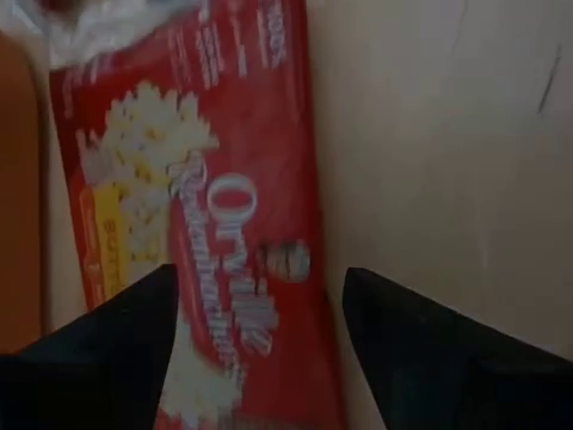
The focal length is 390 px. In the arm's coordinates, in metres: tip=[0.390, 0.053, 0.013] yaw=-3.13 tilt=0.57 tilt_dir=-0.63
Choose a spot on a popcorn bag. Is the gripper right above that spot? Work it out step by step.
Popcorn bag: at (183, 111)
Spot straight below the gripper: (283, 279)
Offset right in the picture ≈ -0.033 m
Offset up in the picture ≈ 0.054 m
Picture right, in the arm's axes = (cos(yaw), sin(yaw)) = (cos(-3.13), sin(-3.13)) = (-1.000, -0.012)
Picture up, in the arm's axes = (-sin(yaw), cos(yaw)) = (0.012, -1.000)
Move = offset right * picture right + offset up * picture up = -0.033 * (-1.000, -0.012) + 0.054 * (0.012, -1.000) = (0.034, -0.054) m
Goal = tip + move = (0.390, 0.053) + (0.034, -0.054) = (0.424, -0.001) m
Distance to move = sqrt(0.034^2 + (-0.054)^2) = 0.064 m
Lined up (within 0.02 m)? 0.064 >= 0.02, so no
